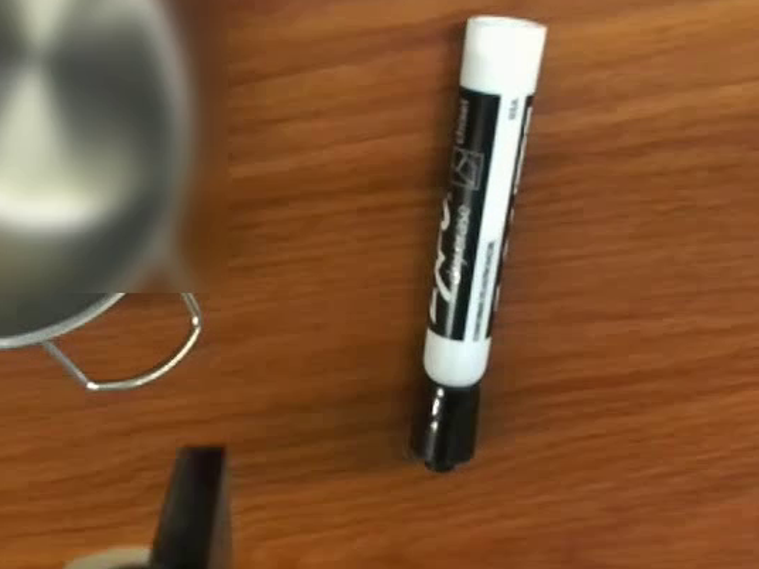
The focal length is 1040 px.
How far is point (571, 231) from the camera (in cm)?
27.4
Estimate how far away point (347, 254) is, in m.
0.278
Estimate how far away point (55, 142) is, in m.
0.265
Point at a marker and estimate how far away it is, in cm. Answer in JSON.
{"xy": [500, 57], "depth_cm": 24.6}
